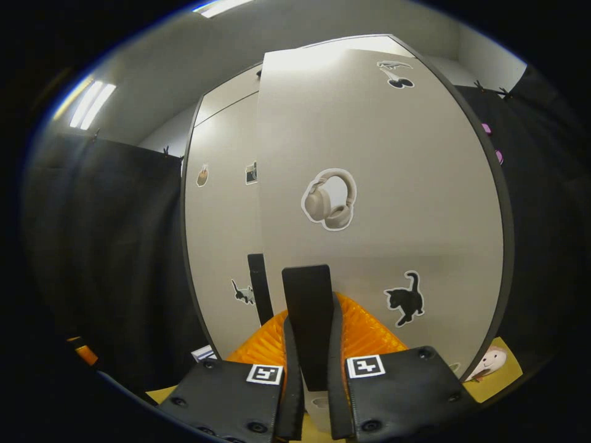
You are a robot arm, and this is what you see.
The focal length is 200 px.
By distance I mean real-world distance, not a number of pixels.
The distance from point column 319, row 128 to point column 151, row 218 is 105.2cm.
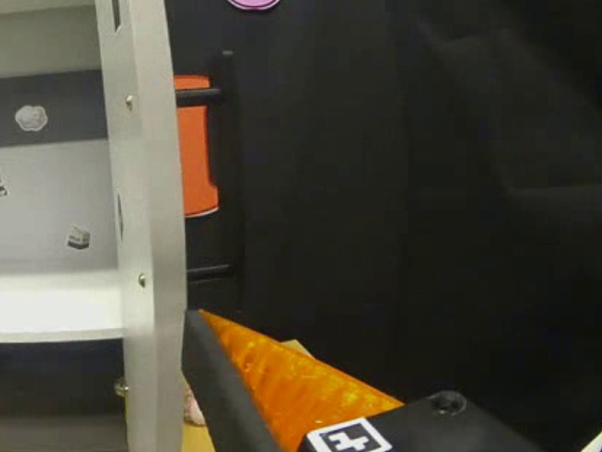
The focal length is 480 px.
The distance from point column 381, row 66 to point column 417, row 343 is 91.3cm.
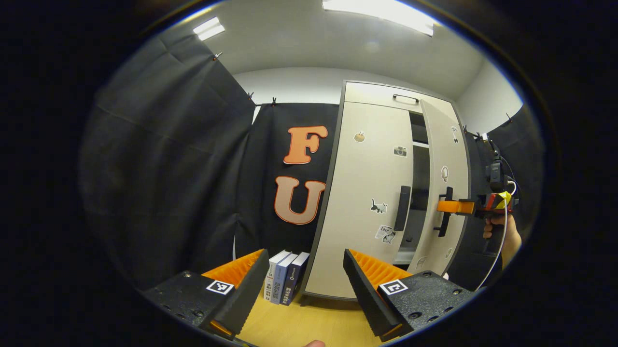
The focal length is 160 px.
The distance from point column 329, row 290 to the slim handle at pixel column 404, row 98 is 84.9cm.
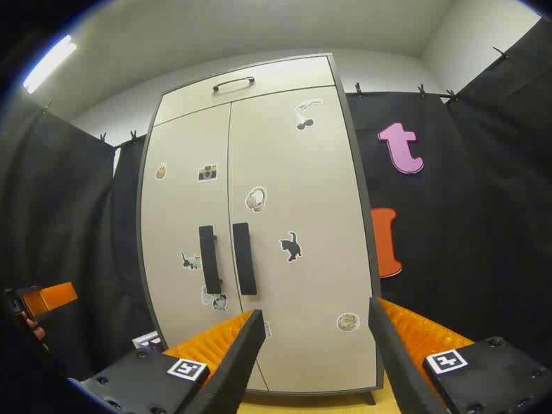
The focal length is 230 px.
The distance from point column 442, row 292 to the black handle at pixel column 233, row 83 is 133.6cm.
